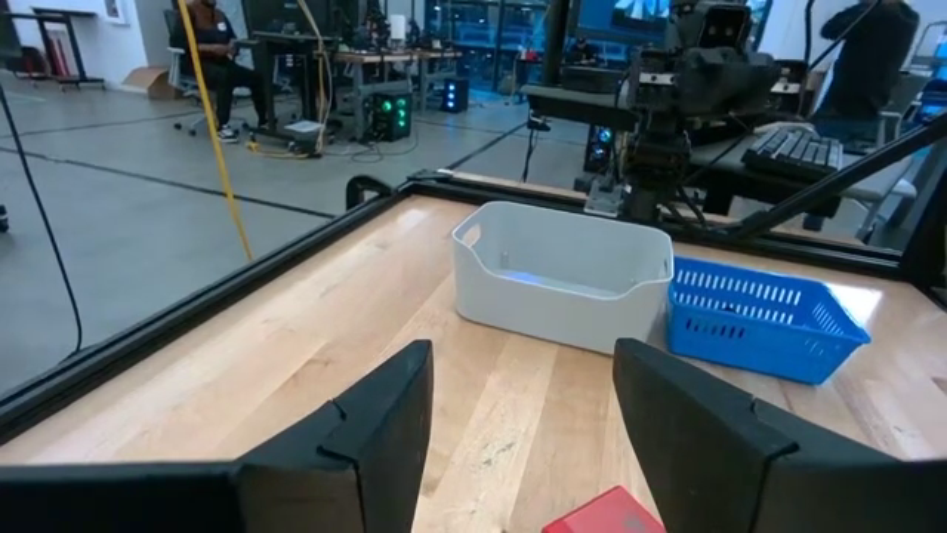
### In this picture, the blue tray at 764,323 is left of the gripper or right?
I'd say right.

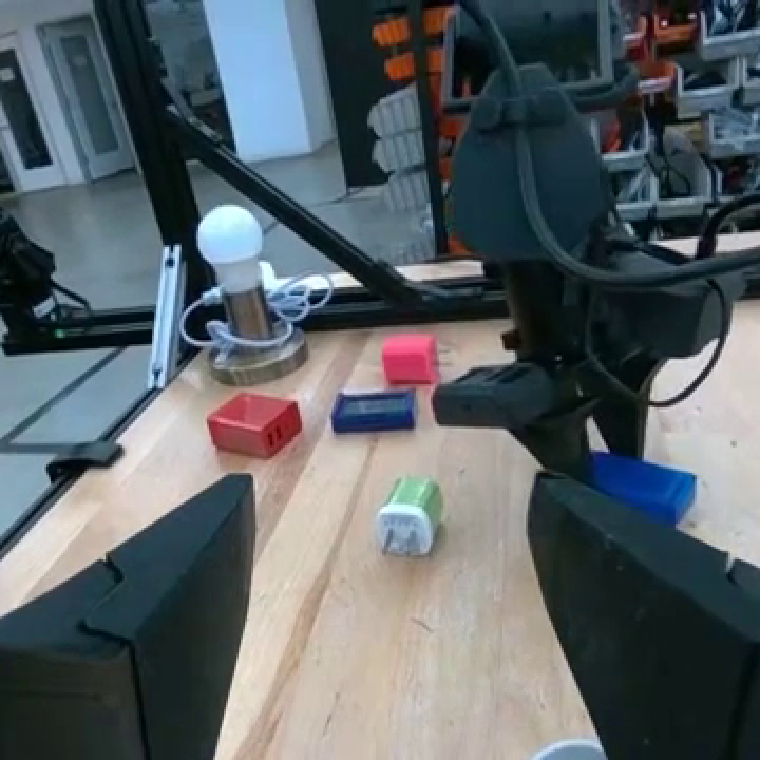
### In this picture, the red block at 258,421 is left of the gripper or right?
I'd say left.

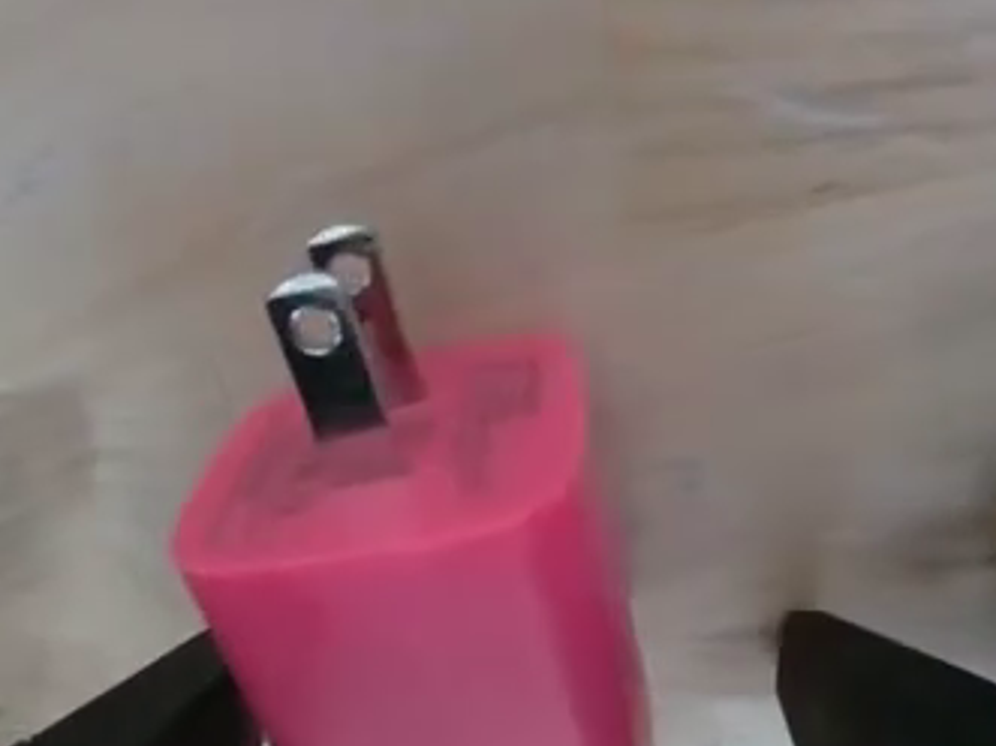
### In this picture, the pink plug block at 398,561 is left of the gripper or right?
I'd say left.

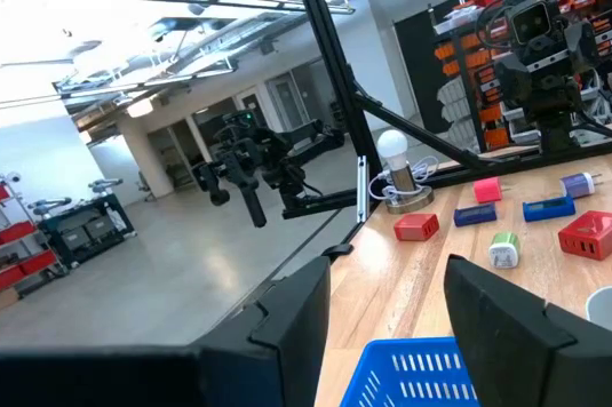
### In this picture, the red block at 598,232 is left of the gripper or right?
I'd say right.

